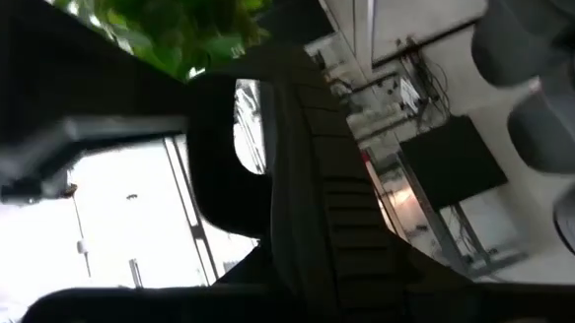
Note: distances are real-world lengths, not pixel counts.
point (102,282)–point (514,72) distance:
10.1 feet
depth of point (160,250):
9.3 feet
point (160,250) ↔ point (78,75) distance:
10.0 feet
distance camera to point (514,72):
0.9 feet
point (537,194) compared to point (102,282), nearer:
Point (537,194)
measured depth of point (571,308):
0.1 feet
